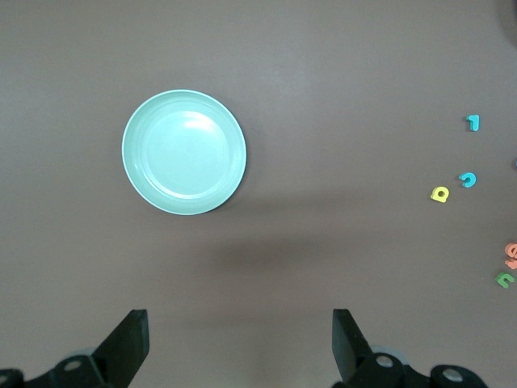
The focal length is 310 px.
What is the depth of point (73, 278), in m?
0.564
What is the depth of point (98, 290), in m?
0.568
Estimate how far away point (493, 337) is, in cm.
58.1
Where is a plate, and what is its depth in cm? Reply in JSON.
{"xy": [183, 145], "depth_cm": 51.2}
